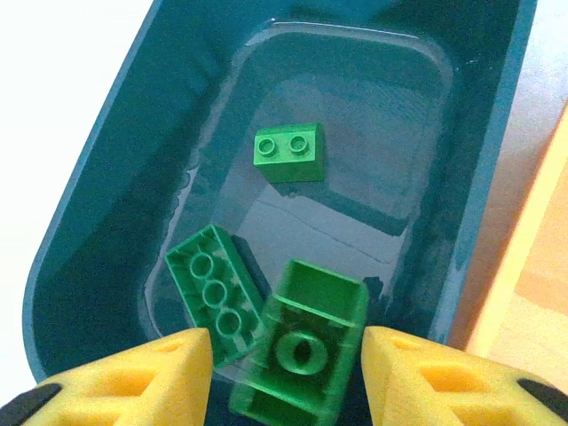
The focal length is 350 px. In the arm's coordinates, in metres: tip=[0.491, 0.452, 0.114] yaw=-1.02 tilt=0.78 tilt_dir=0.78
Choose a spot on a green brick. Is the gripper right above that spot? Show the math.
Green brick: pixel (306, 347)
Spot straight below the gripper: (308, 338)
Error right in the image ≈ -0.001 m
Error up in the image ≈ -0.004 m
Image right, in the arm's axes = (cos(yaw), sin(yaw)) = (cos(-1.02), sin(-1.02)) = (0.523, -0.852)
Image up, in the arm's axes = (-sin(yaw), cos(yaw)) = (0.852, 0.523)
Move = error right × image right + error up × image up = -0.001 × (0.523, -0.852) + (-0.004) × (0.852, 0.523) = (-0.004, -0.001) m
Target = tip + move = (0.491, 0.452) + (-0.004, -0.001) = (0.487, 0.451) m
Length of the move = √((-0.004)² + (-0.001)²) = 0.004 m
Lined up (within 0.02 m)? 0.004 < 0.02, so yes
